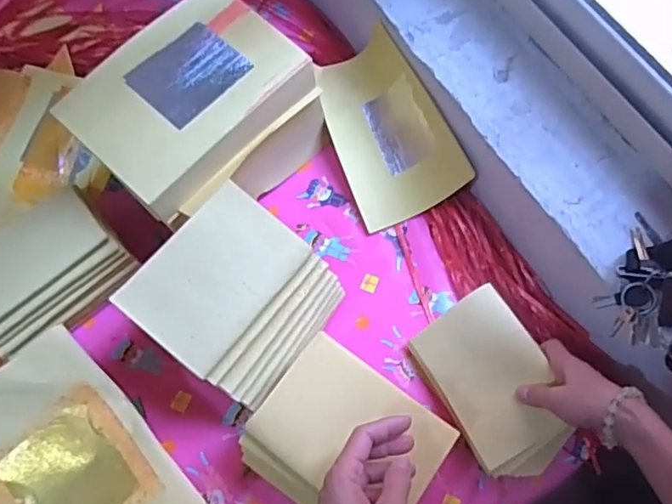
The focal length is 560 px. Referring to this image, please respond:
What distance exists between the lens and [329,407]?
52.2 centimetres

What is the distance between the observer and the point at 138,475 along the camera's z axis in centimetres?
52.5

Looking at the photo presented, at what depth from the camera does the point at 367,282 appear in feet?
2.218

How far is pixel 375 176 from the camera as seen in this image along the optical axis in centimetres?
70.4

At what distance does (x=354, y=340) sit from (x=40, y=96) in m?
0.518

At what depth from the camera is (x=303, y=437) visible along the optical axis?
51.6 centimetres

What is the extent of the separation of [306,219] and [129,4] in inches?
16.46

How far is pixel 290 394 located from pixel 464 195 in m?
0.318

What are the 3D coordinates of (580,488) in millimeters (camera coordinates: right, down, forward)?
(315, 303, 699)

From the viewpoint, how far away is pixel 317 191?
2.363ft

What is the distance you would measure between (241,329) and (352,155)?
0.278 metres

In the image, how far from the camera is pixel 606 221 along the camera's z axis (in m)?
0.543

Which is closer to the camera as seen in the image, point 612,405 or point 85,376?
point 612,405

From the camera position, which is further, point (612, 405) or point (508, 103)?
point (508, 103)

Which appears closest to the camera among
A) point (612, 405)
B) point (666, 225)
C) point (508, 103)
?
point (612, 405)

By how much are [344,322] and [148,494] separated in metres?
0.265

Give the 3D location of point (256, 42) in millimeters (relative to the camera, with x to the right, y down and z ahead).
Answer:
(-85, -226, 603)

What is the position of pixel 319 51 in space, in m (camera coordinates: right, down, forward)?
(-0.022, -0.276, 0.763)

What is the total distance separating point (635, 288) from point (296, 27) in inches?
22.66

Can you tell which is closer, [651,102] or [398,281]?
[651,102]

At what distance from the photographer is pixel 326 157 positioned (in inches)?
28.45

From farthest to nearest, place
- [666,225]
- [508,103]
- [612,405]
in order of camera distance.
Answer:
[508,103] → [666,225] → [612,405]

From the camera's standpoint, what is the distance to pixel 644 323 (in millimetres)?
501
